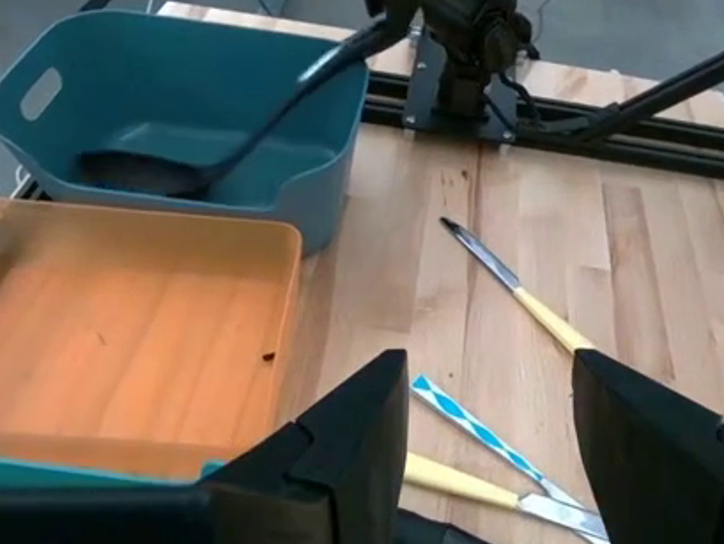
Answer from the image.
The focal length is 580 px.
Estimate how far from the lens the spot at pixel (x=133, y=411) is. (in inches) Just the number.
=> 17.3
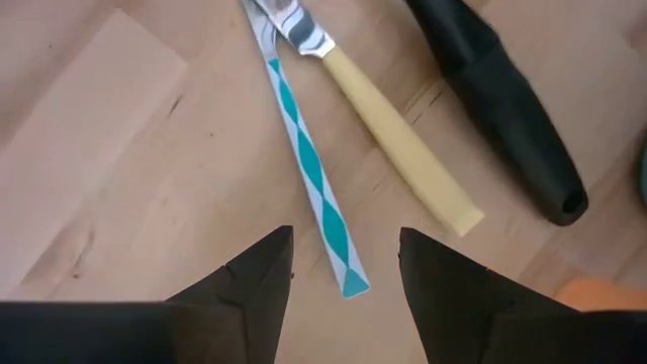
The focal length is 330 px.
Estimate how far from the lens the yellow handle near (x=399, y=152) is. (in inches) Just the number.
=> 6.3
